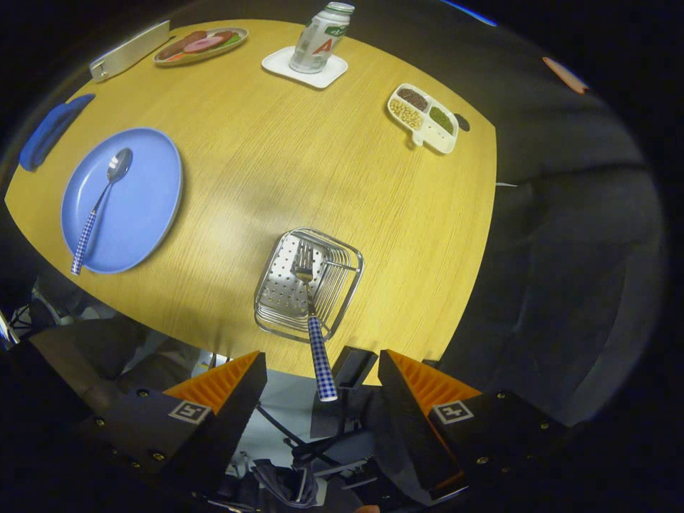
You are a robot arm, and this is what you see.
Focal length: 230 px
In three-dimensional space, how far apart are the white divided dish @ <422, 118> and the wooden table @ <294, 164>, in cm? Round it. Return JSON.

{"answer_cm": 26}

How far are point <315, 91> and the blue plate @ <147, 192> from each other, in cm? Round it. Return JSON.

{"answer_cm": 29}

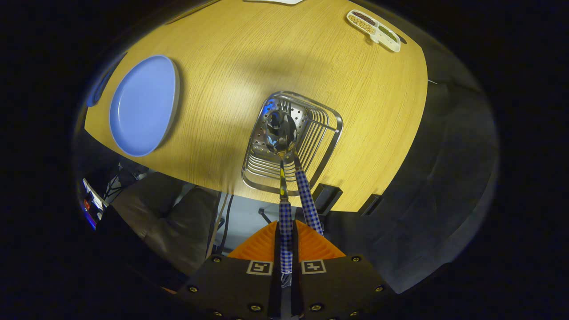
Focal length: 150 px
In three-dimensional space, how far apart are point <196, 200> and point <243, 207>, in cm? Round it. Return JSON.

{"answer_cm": 67}

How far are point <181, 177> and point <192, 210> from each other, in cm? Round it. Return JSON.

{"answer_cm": 27}

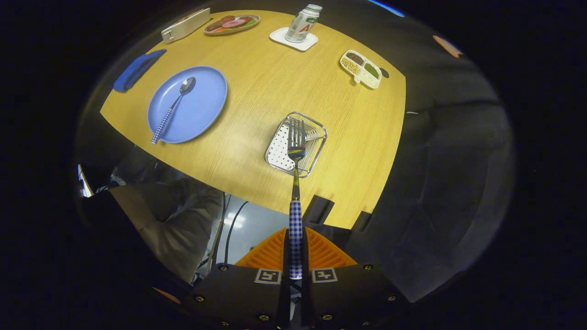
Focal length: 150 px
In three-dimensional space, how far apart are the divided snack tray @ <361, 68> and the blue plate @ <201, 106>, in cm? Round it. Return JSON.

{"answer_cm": 46}

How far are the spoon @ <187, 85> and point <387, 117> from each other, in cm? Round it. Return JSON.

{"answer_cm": 56}

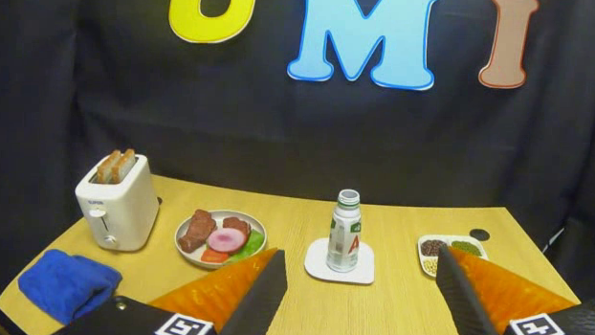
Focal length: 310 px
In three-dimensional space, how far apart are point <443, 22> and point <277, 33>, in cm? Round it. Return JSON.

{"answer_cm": 38}

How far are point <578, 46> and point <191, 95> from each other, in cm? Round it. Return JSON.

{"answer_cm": 100}

